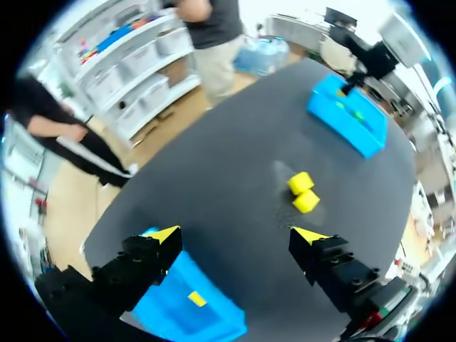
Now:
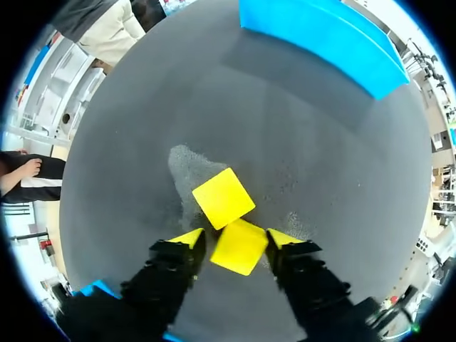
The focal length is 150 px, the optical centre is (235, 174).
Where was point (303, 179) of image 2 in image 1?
[325, 186]
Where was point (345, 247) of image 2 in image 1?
[342, 223]
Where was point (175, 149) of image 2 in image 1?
[278, 161]
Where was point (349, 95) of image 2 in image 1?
[350, 155]
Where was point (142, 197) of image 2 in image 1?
[256, 177]
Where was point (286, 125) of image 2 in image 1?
[320, 164]
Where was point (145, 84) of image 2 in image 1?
[259, 124]
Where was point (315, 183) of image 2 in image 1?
[329, 188]
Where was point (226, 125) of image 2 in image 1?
[299, 158]
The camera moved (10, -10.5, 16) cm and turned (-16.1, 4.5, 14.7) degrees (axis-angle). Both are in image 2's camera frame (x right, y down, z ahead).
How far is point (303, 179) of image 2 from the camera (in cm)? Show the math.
Match in image 1: (325, 186)
Lens distortion: too large to triangulate
Depth by eye ≈ 12.0 cm
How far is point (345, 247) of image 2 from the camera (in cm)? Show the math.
Match in image 1: (342, 223)
Lens distortion: too large to triangulate
Depth by eye ≈ 11.3 cm
